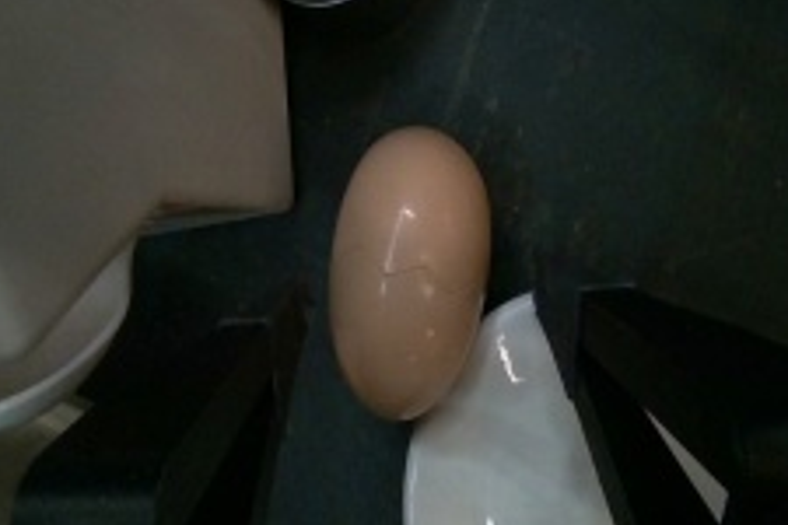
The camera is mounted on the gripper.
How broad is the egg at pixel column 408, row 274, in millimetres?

Just about 45 mm.

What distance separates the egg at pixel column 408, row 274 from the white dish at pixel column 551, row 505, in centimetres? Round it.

That's roughly 7 cm.

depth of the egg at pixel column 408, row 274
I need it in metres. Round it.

It's 0.15 m away.

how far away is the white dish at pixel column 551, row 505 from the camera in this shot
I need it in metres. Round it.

Estimated at 0.16 m.

